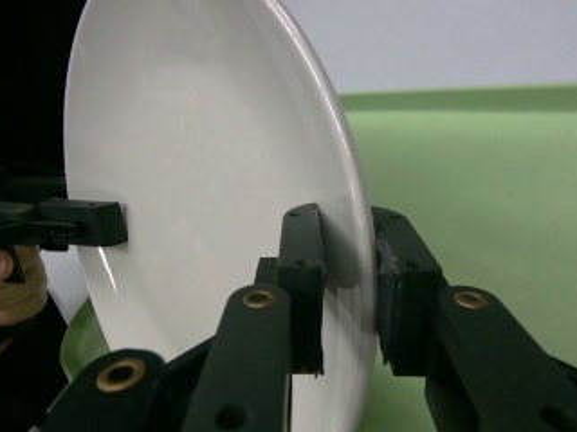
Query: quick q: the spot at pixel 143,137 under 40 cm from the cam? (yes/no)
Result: yes
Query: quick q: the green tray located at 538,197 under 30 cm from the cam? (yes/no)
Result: yes
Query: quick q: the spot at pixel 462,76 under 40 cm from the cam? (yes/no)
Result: yes
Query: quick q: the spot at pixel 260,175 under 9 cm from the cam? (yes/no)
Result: no
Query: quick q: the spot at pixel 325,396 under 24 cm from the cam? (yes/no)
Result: yes
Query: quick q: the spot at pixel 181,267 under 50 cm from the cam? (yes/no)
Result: yes
